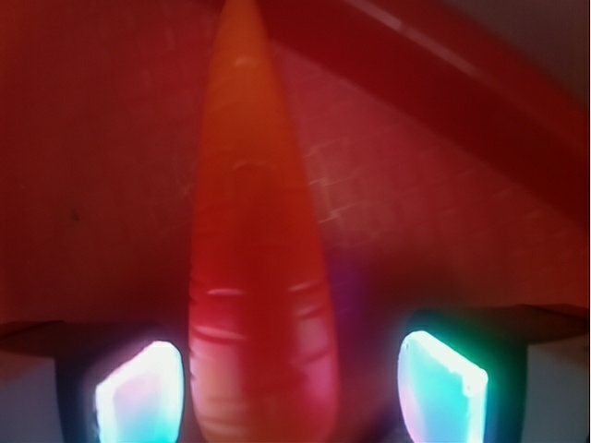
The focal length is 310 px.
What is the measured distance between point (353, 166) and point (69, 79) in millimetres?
88

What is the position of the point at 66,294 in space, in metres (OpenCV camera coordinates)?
(-0.066, 0.021, 0.090)

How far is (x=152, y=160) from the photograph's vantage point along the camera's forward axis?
3.48 inches

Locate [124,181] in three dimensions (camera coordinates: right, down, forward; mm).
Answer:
(-46, -13, 88)

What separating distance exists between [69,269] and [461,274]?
0.392ft

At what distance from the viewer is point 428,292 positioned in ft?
0.30

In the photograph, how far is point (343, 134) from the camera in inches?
3.43

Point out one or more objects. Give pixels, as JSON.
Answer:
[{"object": "carrot", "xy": [253, 230]}]

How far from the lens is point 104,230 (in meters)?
0.09

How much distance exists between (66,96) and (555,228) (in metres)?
0.16

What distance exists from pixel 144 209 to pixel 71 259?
0.091 ft

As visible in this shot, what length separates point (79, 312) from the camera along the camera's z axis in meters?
0.09

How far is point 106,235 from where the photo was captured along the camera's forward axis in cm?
8.9

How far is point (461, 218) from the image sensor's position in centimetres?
9.0

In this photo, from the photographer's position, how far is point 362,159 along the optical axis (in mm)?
88
